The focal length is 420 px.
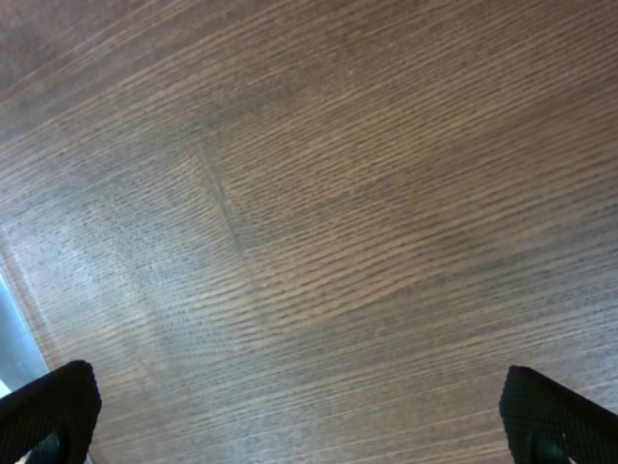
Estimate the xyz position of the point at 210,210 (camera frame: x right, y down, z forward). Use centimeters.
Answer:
(-4.8, -1.0, 20.2)

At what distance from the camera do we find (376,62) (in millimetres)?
182

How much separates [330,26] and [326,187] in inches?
2.79

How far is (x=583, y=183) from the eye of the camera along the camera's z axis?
174mm

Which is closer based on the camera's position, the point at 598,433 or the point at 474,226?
the point at 598,433

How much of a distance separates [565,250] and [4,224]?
0.279 metres

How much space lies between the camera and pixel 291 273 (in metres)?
0.199

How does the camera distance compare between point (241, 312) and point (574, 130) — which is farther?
point (241, 312)

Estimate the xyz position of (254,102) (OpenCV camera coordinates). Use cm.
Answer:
(-2.6, -6.0, 19.3)

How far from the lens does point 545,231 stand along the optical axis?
17.8cm

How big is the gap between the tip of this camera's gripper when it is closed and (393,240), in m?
0.107

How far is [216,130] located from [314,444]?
16.0 centimetres

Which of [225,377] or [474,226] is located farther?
[225,377]

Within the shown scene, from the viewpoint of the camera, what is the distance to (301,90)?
0.189 m

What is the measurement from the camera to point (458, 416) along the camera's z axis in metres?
0.193

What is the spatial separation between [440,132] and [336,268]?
0.249 feet

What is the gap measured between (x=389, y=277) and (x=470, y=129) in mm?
73

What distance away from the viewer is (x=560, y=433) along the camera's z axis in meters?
0.075

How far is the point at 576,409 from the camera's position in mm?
73

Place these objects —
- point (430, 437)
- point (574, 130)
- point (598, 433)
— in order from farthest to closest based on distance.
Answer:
point (430, 437) > point (574, 130) > point (598, 433)

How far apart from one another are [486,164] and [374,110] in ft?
0.175

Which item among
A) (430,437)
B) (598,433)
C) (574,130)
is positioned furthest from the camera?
(430,437)

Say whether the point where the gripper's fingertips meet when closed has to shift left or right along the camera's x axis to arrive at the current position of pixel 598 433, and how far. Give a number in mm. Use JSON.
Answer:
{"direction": "right", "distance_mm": 48}

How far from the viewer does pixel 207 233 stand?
204 millimetres

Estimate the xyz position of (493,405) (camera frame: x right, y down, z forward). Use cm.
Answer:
(8.3, 7.8, 19.0)

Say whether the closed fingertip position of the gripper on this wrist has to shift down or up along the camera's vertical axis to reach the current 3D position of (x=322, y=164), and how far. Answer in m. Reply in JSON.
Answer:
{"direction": "up", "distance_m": 0.065}

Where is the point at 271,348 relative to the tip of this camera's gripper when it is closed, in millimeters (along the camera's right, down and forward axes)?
(-16, 23, 110)
